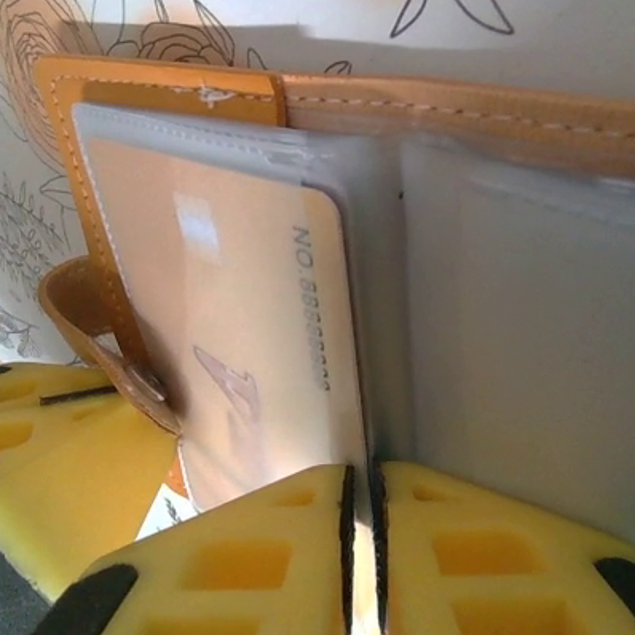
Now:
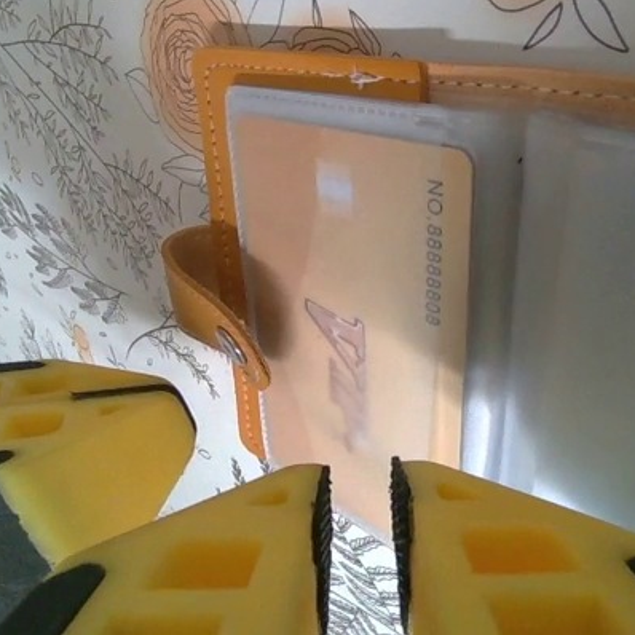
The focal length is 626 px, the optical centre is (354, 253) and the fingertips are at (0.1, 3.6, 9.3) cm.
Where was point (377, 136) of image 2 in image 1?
[232, 170]
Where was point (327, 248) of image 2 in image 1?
[203, 294]
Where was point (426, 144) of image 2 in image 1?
[285, 183]
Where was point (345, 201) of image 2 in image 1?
[211, 245]
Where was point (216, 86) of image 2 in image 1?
[64, 103]
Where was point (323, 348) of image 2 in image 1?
[219, 399]
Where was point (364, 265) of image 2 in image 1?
[243, 317]
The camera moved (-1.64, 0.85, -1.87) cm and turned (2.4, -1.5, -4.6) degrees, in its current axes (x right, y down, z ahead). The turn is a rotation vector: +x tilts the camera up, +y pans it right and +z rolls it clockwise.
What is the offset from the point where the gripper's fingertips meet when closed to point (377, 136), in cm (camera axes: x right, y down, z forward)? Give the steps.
Same point in image 1: (232, 170)
Lens distortion: small
Without the rotation = (232, 170) rotated by (-2.4, 1.5, 4.6) degrees = (255, 188)
Parallax in x = 255 − 377 = -122 px
Pixels from centre = 255 − 354 = -99 px
Depth = (focal length × move right − pixels from centre × move ahead) / parallax = (626 × (-1.64) − (-99) × (-1.87)) / (-122) = (-1026.64 − 185.13) / (-122) = -1211.77 / (-122) = 9.9 cm
Right of the camera = (x − centre x) × depth / focal length = (377 − 354) × 9.9 / 626 = 0.4 cm
Down from the camera = (y − centre y) × depth / focal length = (136 − 253) × 9.9 / 626 = -1.9 cm
Offset = (right, down, depth) − fingertips = (0.4, -1.9, 9.9) − (0.1, 3.6, 9.3) = (0.3, -5.5, 0.6) cm
Between the fingers? no
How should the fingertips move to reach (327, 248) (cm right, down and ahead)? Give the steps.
Same point in image 1: (203, 294)
Lens distortion: small
Without the rotation = (203, 294) rotated by (-2.4, 1.5, 4.6) degrees = (216, 308)
Parallax in x = 216 − 327 = -111 px
Pixels from centre = 216 − 354 = -138 px
Depth = (focal length × move right − pixels from centre × move ahead) / parallax = (626 × (-1.64) − (-138) × (-1.87)) / (-111) = (-1026.64 − 258.06) / (-111) = -1284.7 / (-111) = 11.6 cm
Right of the camera = (x − centre x) × depth / focal length = (327 − 354) × 11.6 / 626 = -0.5 cm
Down from the camera = (y − centre y) × depth / focal length = (248 − 253) × 11.6 / 626 = -0.1 cm
Offset = (right, down, depth) − fingertips = (-0.5, -0.1, 11.6) − (0.1, 3.6, 9.3) = (-0.6, -3.7, 2.3) cm
Between the fingers? no
